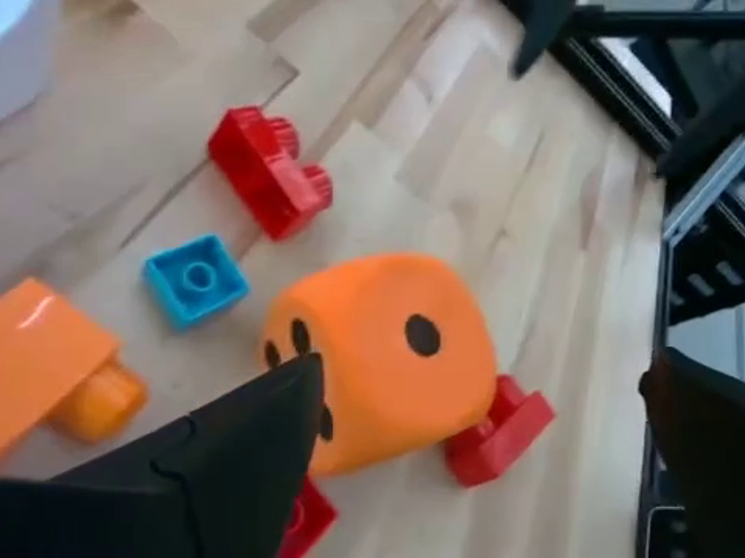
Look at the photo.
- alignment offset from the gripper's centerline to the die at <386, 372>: 2.9cm to the left, 4.0cm down
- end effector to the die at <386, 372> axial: 6.8cm
